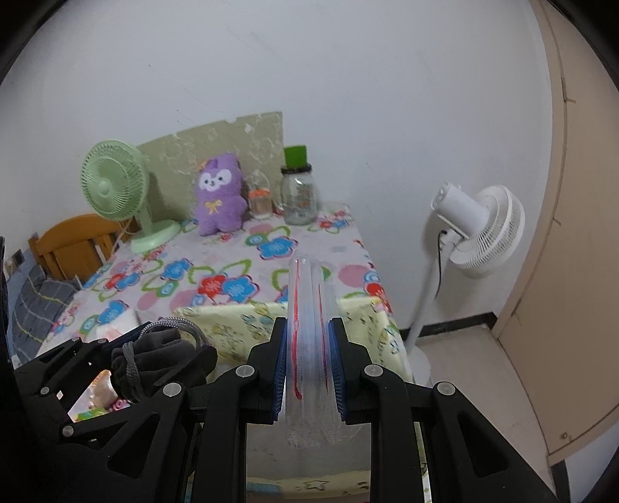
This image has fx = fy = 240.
[INFO] pixel (395, 368) depth estimate: 14.6 cm.
[INFO] depth at pixel (265, 375): 7.6 cm.
[INFO] camera-nearest of pixel (451, 278) and pixel (466, 265): Pixel (466, 265).
[INFO] camera-to-white standing fan near (476, 228) distance: 51.4 cm.
[INFO] pixel (291, 392) camera range: 9.1 cm.
[INFO] camera-to-pixel (218, 360) distance: 23.9 cm.
